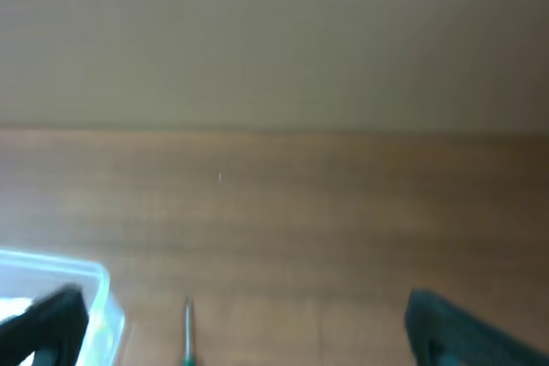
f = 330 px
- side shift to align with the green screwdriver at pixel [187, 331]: Left by 6.4 cm
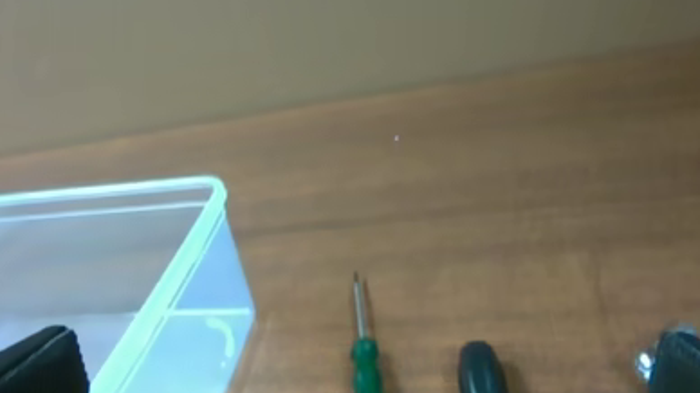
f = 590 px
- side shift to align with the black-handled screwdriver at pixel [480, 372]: Right by 5.3 cm
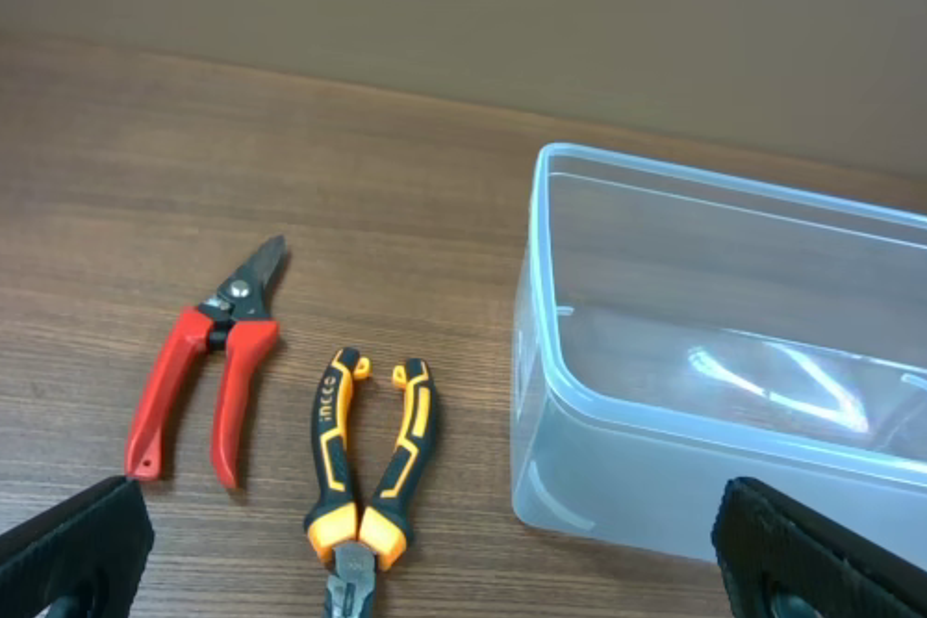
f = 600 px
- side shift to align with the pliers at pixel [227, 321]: Left by 10.6 cm
